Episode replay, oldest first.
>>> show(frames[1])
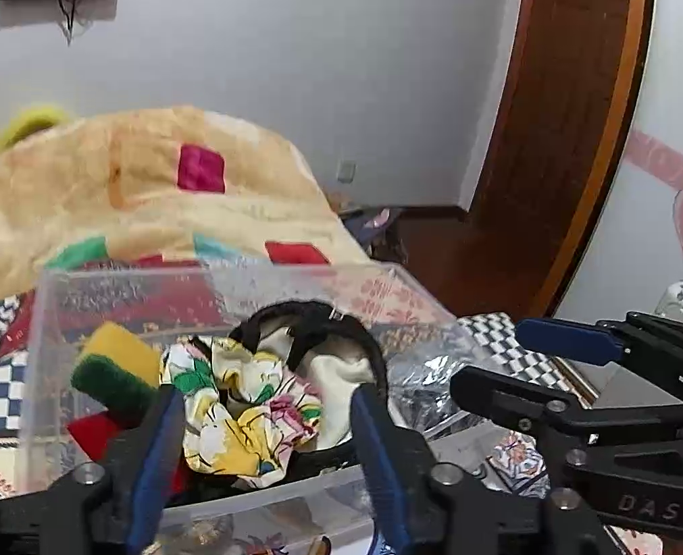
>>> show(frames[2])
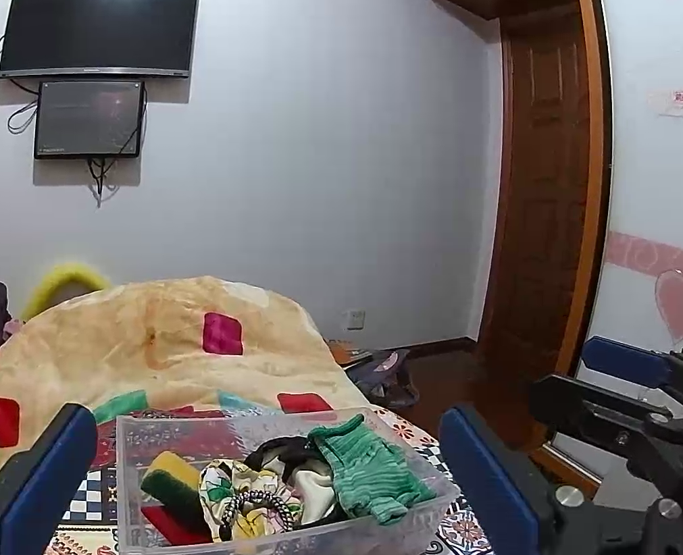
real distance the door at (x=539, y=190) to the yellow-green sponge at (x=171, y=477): 224 centimeters.
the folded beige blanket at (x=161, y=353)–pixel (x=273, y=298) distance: 34 centimeters.
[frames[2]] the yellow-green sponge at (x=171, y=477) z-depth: 26 centimeters.
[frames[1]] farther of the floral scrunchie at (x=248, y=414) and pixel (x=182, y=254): Pixel (x=182, y=254).
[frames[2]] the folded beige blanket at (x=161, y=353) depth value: 72 centimeters.
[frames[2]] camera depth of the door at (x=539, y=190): 204 centimeters.
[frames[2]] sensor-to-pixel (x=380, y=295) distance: 211 centimeters.
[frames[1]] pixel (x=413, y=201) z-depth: 224 centimeters.
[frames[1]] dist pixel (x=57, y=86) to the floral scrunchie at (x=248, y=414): 144 centimeters.
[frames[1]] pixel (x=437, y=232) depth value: 225 centimeters.
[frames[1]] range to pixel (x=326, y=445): 19 centimeters.
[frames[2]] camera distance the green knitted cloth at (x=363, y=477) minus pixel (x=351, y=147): -156 centimeters.
